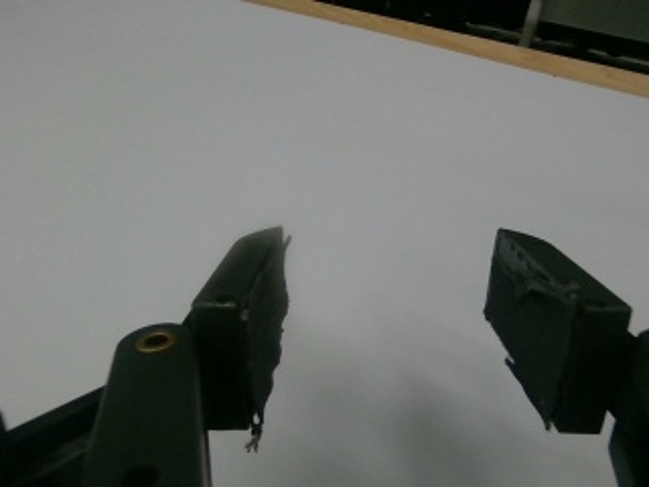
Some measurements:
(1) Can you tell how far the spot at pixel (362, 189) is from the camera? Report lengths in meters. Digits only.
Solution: 0.250
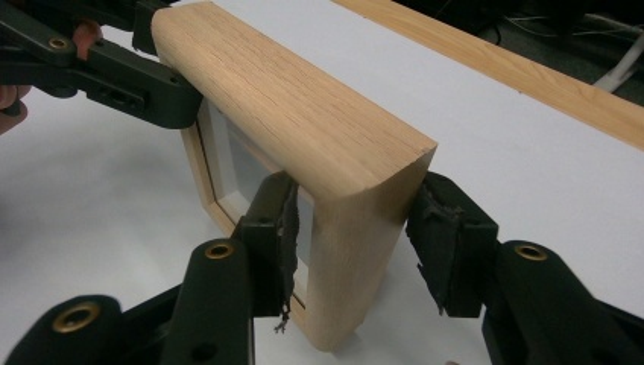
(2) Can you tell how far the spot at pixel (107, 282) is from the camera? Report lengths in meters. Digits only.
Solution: 0.197
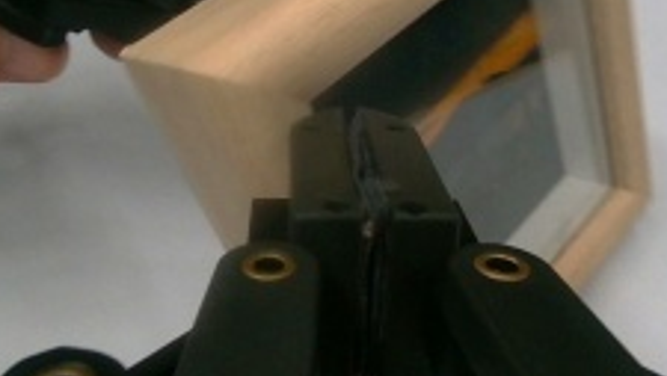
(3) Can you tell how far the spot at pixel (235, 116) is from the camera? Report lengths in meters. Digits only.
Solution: 0.093
